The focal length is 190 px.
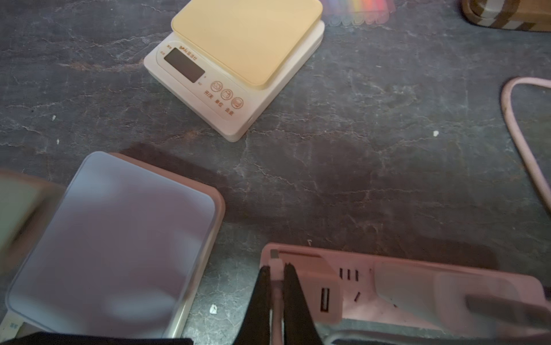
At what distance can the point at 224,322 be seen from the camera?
171 millimetres

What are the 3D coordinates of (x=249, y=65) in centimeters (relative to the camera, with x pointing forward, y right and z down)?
(19.5, -2.3, -9.7)

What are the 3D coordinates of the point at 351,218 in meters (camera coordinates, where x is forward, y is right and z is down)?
(0.194, 0.079, 0.047)

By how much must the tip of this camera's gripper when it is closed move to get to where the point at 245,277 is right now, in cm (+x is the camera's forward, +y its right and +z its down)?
(8.4, -2.5, 4.3)

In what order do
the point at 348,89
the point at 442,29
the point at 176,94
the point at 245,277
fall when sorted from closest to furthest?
the point at 245,277, the point at 176,94, the point at 348,89, the point at 442,29

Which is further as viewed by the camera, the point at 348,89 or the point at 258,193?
the point at 348,89

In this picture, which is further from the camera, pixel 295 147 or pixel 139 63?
pixel 139 63

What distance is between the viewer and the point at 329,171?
0.672ft

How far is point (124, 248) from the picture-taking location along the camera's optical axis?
15.2 centimetres

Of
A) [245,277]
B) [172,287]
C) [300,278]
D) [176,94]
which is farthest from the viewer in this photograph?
[176,94]

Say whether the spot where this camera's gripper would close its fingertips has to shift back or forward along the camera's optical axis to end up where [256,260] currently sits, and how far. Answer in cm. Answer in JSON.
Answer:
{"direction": "forward", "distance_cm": 8.8}

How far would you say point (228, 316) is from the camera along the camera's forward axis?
0.564 feet

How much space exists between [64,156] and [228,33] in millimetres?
212

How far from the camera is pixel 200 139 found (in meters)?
0.21

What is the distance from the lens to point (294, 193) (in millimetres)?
199

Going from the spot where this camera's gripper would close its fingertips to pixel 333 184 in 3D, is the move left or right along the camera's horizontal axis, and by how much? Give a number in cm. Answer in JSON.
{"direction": "right", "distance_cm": 6.3}

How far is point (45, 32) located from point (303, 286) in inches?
15.73

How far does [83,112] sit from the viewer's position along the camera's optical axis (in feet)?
0.71

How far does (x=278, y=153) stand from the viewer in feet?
0.69

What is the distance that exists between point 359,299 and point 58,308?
0.23 metres

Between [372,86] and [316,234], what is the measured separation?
0.572ft

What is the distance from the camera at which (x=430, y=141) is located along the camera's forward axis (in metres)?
0.21

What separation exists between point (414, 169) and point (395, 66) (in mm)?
121

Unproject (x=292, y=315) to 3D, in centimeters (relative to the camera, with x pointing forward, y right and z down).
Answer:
(6.7, 0.7, 4.7)

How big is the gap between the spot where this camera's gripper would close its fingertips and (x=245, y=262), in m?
0.10

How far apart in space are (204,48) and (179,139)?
9.2 centimetres

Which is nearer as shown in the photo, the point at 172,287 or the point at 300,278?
the point at 300,278
